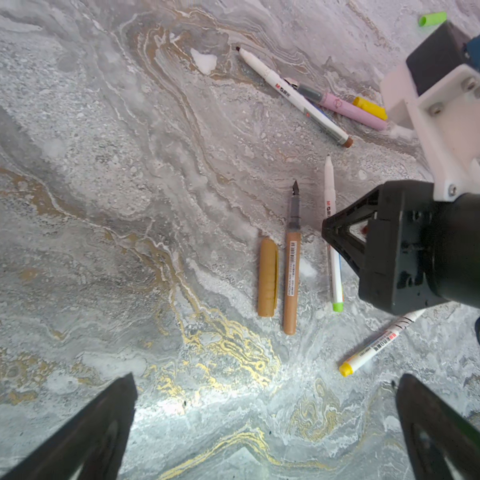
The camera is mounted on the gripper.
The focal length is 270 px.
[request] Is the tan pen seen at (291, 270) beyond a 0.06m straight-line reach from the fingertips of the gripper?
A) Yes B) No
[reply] A)
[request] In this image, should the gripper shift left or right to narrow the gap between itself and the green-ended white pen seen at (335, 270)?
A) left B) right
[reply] B)
